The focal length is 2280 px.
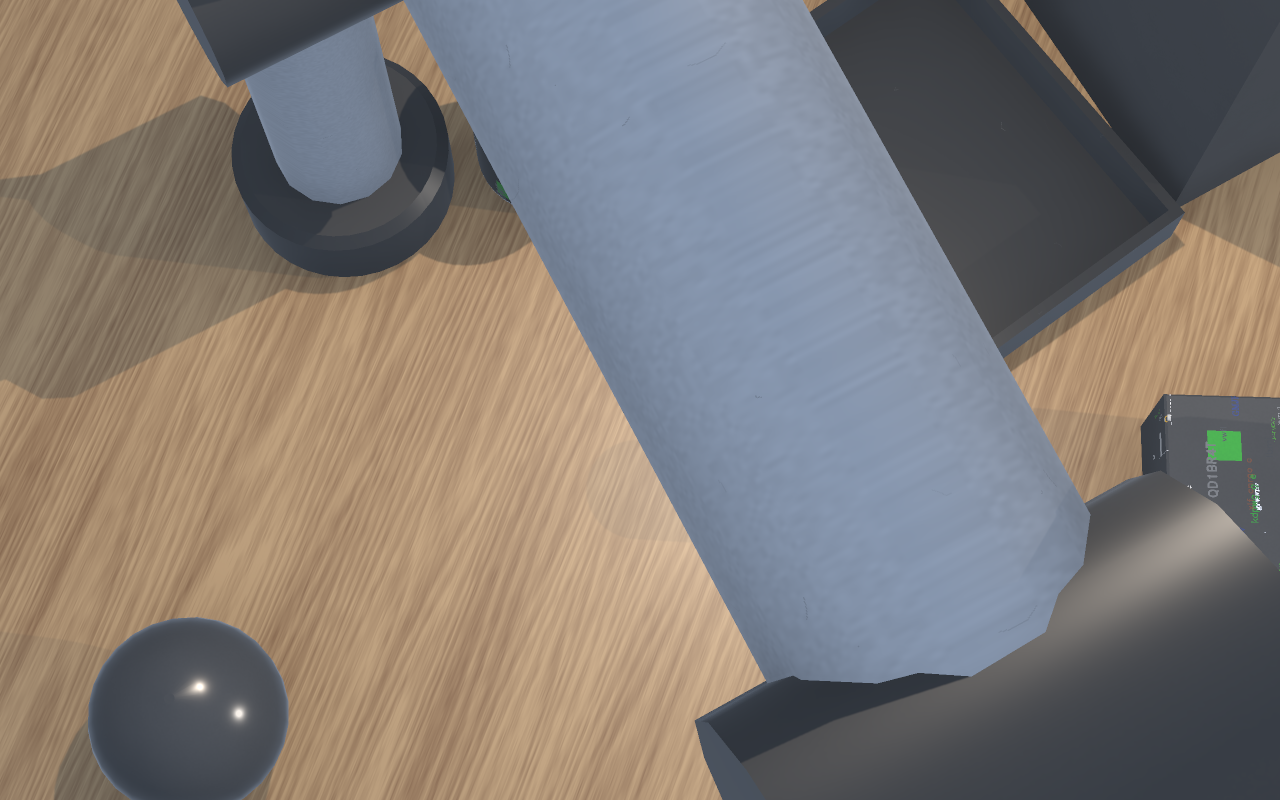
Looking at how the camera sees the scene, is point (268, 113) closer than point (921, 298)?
No

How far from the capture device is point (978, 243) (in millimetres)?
854

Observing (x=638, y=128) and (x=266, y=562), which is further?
(x=266, y=562)

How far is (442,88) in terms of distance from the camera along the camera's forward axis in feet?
2.877

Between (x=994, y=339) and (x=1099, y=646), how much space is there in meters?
0.561

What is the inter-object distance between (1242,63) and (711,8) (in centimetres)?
50.8

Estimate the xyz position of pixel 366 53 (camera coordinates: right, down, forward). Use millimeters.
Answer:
(-89, -113, 741)

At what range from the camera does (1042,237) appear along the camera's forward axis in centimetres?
85.5

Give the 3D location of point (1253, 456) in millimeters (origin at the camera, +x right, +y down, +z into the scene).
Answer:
(213, 20, 790)

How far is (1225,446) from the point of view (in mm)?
791

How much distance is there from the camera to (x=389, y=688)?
80.7cm

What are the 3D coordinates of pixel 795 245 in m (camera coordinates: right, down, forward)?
(0.019, -0.019, 0.275)

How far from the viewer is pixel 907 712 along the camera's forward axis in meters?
0.266

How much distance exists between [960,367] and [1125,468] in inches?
22.45

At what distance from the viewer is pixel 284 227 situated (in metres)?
0.823

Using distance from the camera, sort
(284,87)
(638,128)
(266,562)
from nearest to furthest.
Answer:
(638,128)
(284,87)
(266,562)

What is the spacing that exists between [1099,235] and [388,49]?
0.281 meters

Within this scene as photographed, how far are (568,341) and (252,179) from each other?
12.9 cm

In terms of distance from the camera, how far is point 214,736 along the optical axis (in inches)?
29.14

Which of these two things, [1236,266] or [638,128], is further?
[1236,266]

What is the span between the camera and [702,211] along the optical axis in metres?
0.276

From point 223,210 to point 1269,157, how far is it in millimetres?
397

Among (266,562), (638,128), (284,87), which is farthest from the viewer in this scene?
(266,562)
